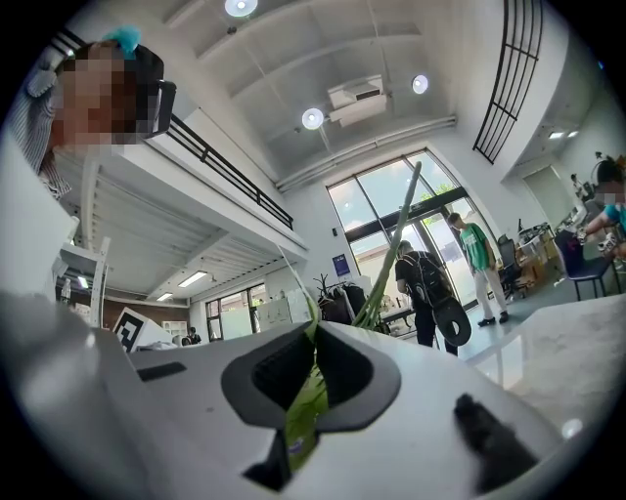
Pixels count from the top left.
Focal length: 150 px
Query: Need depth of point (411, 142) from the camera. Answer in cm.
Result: ~366.2 centimetres
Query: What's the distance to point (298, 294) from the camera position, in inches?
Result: ~123.6 inches
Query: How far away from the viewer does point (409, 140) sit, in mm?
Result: ~3704 millimetres
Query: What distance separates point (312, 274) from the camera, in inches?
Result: ~144.2 inches
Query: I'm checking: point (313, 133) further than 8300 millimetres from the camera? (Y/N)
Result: N
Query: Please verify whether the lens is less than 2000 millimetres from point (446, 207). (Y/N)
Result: N
